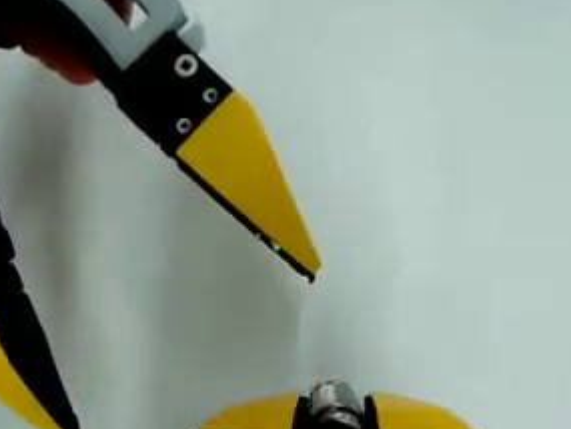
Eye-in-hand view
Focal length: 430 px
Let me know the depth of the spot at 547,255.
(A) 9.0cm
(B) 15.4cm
(B) 15.4cm
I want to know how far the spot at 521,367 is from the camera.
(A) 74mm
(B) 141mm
(B) 141mm
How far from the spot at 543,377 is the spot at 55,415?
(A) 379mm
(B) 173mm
(B) 173mm
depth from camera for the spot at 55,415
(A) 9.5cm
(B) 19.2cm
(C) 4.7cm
(A) 9.5cm
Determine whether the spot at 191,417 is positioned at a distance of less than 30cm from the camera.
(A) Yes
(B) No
(A) Yes
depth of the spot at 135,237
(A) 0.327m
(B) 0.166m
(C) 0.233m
(B) 0.166m
